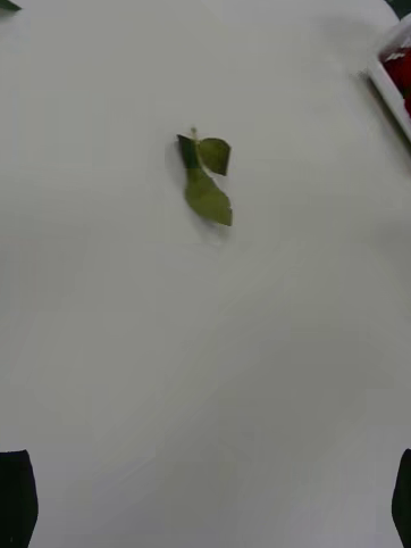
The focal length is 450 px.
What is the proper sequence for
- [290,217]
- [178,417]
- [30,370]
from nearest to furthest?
[30,370], [178,417], [290,217]

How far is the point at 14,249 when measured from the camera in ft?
1.01

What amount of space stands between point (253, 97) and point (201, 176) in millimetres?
187

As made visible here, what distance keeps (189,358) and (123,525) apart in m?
0.12

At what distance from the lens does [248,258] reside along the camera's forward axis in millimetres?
436

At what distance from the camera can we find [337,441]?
0.42 meters

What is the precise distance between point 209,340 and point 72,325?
0.380 ft

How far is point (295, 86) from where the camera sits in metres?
0.62

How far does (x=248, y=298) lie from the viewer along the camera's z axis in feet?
1.37

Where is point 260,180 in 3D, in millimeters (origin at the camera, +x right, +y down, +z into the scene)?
(62, -105, 492)

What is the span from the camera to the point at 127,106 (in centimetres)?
41.6

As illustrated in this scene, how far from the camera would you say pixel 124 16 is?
45.9cm

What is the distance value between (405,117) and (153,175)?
1.798ft

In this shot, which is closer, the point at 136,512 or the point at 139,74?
the point at 136,512

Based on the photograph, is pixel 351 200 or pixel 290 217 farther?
pixel 351 200

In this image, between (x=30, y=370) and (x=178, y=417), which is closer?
(x=30, y=370)

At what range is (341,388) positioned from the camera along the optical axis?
44.6 centimetres

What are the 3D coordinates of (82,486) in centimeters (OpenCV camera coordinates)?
(-7.5, 13.0, 28.3)

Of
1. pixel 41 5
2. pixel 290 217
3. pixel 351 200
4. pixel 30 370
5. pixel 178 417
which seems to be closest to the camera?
pixel 30 370

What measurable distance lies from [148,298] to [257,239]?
0.15 meters

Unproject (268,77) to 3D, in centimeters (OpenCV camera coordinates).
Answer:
(8.5, -26.5, 58.2)

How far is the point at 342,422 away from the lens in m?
0.43

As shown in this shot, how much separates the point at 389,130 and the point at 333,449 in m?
0.57
